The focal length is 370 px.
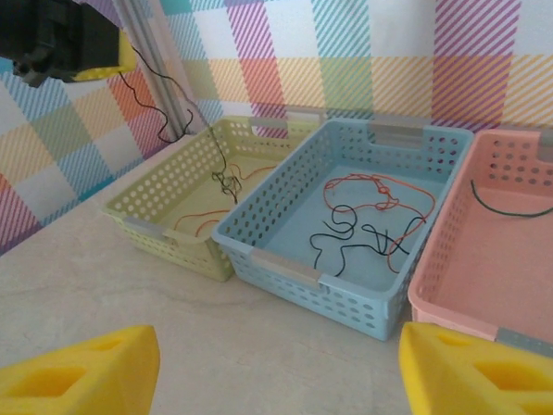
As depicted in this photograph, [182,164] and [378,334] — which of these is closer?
[378,334]

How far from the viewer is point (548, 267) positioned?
37.3cm

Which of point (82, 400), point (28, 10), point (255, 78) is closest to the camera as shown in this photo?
point (82, 400)

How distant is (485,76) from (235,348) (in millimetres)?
437

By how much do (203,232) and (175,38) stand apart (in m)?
0.448

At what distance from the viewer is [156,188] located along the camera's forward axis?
1.893 ft

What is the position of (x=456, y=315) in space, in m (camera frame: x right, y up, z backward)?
(0.133, -0.080, -0.270)

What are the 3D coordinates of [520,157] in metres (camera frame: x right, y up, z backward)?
(0.297, 0.061, -0.444)

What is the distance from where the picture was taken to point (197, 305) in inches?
17.29

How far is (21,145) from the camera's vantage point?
66.1cm

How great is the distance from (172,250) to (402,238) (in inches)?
11.46

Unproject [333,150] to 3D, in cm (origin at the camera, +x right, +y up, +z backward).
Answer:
(9.1, 9.1, -58.2)

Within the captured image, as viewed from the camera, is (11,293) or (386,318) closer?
(386,318)

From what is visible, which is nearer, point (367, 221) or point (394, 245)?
point (394, 245)

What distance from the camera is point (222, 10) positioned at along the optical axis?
630 millimetres

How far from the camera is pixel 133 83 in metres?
0.805

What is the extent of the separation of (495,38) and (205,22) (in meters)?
0.483

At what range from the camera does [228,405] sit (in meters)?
0.335

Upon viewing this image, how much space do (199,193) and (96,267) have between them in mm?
200

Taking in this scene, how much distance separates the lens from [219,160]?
682 millimetres

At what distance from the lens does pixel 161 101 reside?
86.1cm

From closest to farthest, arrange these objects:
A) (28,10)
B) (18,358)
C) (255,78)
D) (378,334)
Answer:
1. (28,10)
2. (378,334)
3. (18,358)
4. (255,78)

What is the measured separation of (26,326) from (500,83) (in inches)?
26.67
